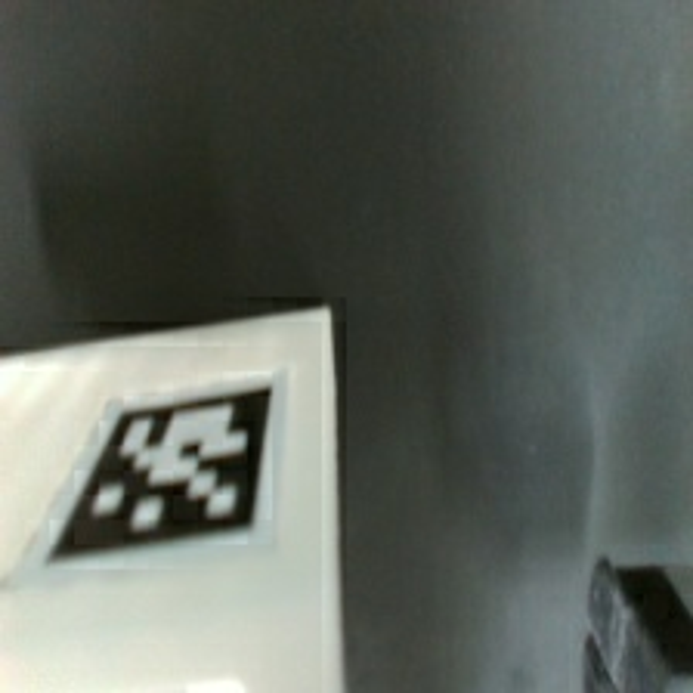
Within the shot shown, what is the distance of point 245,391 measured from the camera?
0.220 feet

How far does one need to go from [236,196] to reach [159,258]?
0.014m

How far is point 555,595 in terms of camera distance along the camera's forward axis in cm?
9.2

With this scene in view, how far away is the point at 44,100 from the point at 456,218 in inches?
2.46

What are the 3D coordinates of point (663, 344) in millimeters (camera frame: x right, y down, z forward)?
(53, 0, 84)

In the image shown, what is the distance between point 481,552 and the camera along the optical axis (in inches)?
3.54

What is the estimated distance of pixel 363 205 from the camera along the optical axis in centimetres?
7.7

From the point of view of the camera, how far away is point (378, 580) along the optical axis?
9.0cm

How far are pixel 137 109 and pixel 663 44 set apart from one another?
0.260 ft

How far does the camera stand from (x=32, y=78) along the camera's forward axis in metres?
0.071

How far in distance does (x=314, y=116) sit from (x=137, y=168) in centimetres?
2.7

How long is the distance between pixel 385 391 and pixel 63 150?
5.4 cm

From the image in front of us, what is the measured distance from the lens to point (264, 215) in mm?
76

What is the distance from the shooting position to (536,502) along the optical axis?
0.088 meters

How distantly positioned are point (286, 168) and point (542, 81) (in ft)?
0.130

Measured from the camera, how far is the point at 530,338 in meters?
0.082

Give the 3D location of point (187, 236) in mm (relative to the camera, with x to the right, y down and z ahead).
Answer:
(-26, -9, 77)

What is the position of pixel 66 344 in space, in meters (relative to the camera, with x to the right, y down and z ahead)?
(-0.046, 0.000, 0.079)
